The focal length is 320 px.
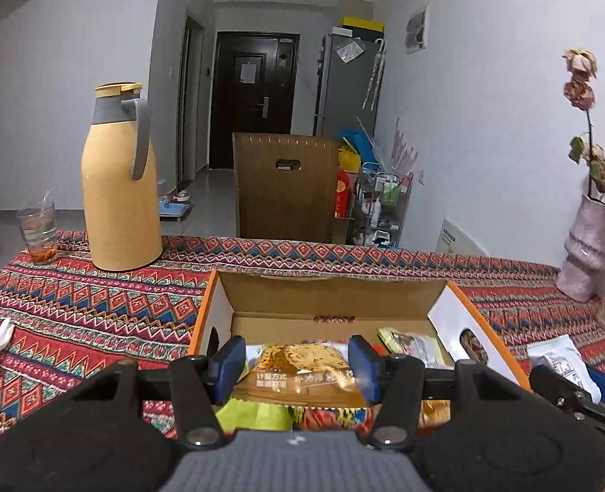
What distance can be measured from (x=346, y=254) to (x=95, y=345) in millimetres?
470

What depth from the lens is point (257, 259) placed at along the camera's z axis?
1.881ft

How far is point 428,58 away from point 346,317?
1955 mm

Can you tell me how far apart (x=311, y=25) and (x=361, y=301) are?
15.423 feet

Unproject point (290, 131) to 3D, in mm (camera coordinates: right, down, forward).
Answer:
(-177, -1707, 4558)

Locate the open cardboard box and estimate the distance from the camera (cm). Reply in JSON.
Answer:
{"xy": [333, 307], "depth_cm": 42.9}

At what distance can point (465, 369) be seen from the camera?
88 mm

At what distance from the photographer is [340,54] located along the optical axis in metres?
2.568

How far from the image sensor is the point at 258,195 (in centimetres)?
111.2

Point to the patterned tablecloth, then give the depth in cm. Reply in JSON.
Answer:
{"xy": [88, 303], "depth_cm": 39.2}

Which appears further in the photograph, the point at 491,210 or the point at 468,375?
the point at 491,210

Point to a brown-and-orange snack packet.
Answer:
(298, 374)

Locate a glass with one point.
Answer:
(39,230)

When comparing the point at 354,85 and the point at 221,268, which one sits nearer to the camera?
the point at 221,268

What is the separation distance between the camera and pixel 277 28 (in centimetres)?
381.8

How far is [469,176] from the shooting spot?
4.353ft

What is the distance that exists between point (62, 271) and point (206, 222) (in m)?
2.303

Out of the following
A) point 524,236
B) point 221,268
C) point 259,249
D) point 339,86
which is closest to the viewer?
point 221,268

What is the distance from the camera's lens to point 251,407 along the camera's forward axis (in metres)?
0.205

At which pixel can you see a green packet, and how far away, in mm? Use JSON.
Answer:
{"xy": [253, 415], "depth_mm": 202}

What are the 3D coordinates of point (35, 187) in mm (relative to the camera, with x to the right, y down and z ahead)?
(-2656, -635, 2338)

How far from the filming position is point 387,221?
2129 millimetres

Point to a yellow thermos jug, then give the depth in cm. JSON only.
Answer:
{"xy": [118, 179], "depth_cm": 42.6}
